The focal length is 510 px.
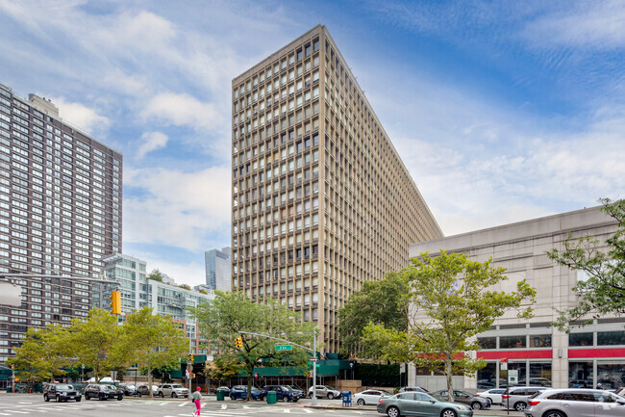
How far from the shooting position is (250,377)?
53.1 metres

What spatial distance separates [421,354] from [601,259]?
17991 millimetres

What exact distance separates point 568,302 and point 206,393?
5218cm

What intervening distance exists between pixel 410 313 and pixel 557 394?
28.4 m

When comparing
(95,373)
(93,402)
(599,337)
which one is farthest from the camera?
(95,373)

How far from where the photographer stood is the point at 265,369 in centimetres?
7212

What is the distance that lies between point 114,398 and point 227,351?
14899mm

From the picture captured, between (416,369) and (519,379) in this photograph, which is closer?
(519,379)

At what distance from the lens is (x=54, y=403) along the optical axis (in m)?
47.0

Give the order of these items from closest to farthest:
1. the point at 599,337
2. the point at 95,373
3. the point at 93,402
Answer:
the point at 599,337
the point at 93,402
the point at 95,373

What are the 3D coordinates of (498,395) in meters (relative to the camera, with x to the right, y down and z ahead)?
(14.32, 14.36, 38.94)

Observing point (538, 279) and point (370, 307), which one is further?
point (370, 307)

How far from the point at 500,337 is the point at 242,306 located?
24.8m

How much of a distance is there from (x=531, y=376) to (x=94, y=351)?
182ft

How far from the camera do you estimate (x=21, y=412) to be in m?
34.5

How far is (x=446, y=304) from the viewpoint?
35344 millimetres

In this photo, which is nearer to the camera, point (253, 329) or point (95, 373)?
point (253, 329)

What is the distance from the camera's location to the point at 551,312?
4228cm

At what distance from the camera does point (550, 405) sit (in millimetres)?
22844

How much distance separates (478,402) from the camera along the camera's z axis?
36.0m

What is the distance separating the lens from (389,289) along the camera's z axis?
6781cm

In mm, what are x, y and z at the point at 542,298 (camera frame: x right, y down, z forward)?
(19493, 7569, 42812)

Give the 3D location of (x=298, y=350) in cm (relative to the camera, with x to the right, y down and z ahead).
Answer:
(-146, 1476, 5281)
